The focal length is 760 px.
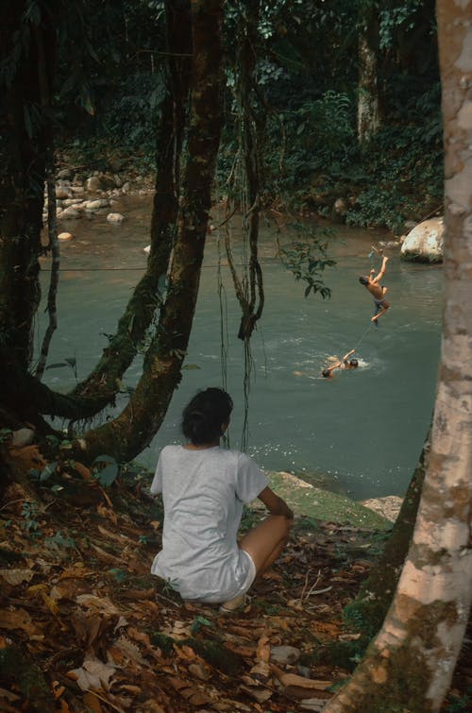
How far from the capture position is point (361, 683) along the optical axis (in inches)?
89.5

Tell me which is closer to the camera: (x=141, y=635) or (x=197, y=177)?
(x=141, y=635)

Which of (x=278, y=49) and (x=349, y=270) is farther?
(x=349, y=270)

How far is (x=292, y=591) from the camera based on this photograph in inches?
149

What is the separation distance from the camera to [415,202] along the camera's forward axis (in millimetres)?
16984

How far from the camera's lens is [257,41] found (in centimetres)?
435

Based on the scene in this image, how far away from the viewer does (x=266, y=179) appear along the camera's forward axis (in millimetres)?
4992

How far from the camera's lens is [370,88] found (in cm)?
1748

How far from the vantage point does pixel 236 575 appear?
10.8ft

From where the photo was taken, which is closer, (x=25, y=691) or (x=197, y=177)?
(x=25, y=691)

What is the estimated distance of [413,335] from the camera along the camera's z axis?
36.2 feet

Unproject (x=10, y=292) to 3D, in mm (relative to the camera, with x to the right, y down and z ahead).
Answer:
(-1372, -391, 4641)

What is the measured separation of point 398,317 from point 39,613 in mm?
9821

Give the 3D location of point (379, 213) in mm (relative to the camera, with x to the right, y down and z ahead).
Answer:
(3161, -3151, 16828)

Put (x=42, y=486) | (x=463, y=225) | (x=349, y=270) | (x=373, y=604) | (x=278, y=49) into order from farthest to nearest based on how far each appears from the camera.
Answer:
(x=349, y=270)
(x=278, y=49)
(x=42, y=486)
(x=373, y=604)
(x=463, y=225)

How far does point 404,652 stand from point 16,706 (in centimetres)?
109

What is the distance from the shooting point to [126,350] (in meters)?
5.21

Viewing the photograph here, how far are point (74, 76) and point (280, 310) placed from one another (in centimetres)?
818

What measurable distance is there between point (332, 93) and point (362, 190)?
473 inches

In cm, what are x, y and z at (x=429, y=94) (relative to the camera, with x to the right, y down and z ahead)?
(452, -613, 1784)

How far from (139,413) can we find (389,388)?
5.38 meters

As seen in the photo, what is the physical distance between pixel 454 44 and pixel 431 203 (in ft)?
50.8

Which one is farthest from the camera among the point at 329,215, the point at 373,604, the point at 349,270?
the point at 329,215
